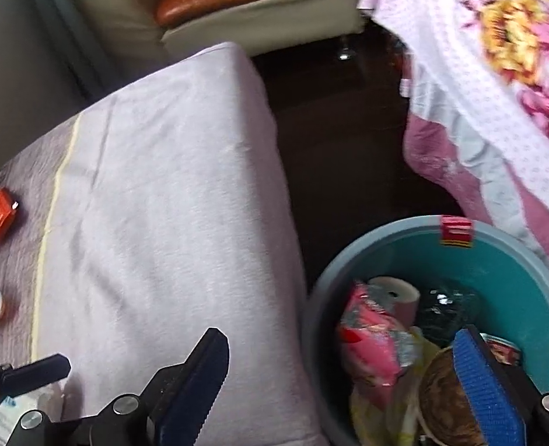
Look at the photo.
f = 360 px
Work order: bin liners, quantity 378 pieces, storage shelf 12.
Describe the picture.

A gripper is held near a surface covered in pale grey cloth, with a teal bin of trash beside it and floral fabric at the upper right.

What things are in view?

Cloth-covered surface, round bin with trash, floral fabric, dark floor, gripper

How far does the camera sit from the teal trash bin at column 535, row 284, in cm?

25.2

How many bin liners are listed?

378 pieces

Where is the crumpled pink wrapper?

It is inside the teal bin.

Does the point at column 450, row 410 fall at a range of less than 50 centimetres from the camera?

yes

